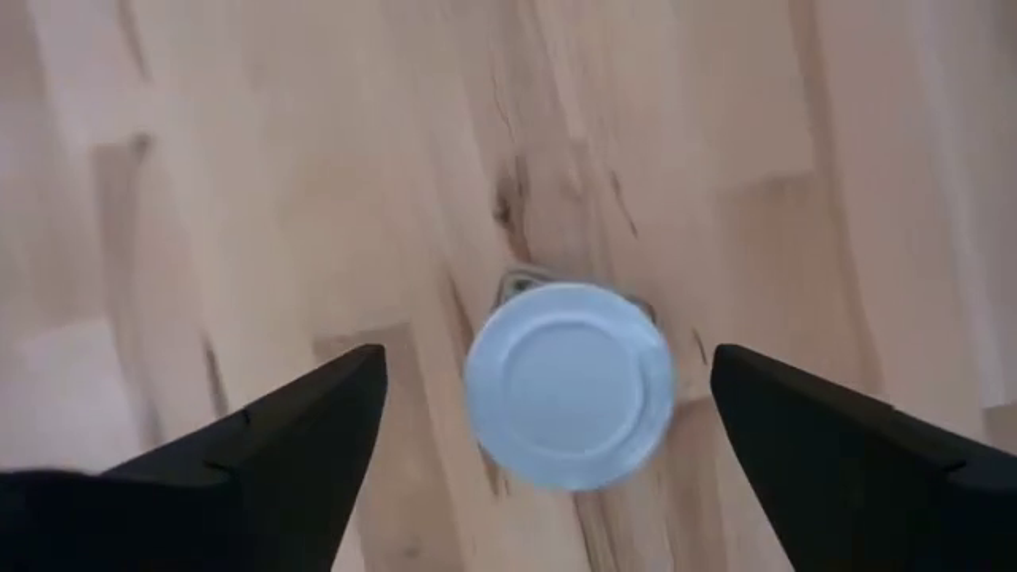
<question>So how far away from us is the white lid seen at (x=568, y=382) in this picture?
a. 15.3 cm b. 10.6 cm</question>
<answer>b. 10.6 cm</answer>
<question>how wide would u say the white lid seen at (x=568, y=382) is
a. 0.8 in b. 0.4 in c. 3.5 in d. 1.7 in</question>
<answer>d. 1.7 in</answer>
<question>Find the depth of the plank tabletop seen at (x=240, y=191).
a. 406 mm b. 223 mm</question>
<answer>b. 223 mm</answer>
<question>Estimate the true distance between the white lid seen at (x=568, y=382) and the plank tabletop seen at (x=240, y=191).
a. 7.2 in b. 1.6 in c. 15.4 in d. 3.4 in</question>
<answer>a. 7.2 in</answer>
